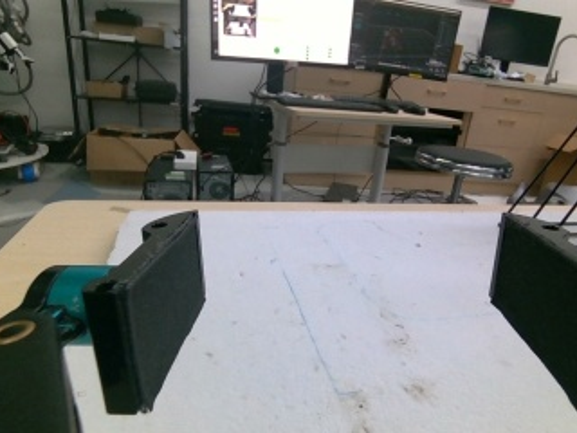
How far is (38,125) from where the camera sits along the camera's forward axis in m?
2.763

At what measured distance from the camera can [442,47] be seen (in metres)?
1.806

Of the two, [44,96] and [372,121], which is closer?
[372,121]

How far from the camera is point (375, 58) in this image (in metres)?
1.816

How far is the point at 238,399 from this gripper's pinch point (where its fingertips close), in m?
0.121

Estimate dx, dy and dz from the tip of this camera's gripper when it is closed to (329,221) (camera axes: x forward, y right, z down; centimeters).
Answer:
(30.7, 2.7, -0.1)

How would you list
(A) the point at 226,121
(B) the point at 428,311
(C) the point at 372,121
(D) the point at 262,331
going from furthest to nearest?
(A) the point at 226,121, (C) the point at 372,121, (B) the point at 428,311, (D) the point at 262,331

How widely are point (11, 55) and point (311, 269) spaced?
266.4 cm

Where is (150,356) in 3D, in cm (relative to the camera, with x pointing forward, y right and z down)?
(7.2, -2.5, 2.5)

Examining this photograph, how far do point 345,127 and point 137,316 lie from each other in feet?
7.901

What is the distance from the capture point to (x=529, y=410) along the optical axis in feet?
0.638

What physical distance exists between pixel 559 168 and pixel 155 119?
9.567ft

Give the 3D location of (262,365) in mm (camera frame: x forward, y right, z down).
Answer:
(213, -14, 81)

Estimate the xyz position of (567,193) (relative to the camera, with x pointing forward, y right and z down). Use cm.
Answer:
(215.8, 160.9, -13.0)

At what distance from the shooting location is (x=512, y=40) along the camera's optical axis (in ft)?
9.193

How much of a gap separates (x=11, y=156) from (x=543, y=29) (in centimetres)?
368.7

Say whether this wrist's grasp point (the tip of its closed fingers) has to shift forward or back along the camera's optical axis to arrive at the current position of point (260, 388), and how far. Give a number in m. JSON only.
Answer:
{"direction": "forward", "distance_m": 0.086}

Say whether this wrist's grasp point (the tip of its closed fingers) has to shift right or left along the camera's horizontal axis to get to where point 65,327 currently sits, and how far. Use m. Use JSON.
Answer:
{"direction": "left", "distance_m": 0.057}

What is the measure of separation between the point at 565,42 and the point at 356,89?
1849 mm

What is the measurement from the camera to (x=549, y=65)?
9.570ft

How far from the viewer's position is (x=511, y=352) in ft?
0.772

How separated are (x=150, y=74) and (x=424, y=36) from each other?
198.6cm

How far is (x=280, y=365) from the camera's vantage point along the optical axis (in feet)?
0.703

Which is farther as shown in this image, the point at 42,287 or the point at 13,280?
the point at 13,280

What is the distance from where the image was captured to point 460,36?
280.2 cm

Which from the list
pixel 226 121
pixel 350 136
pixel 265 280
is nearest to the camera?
pixel 265 280
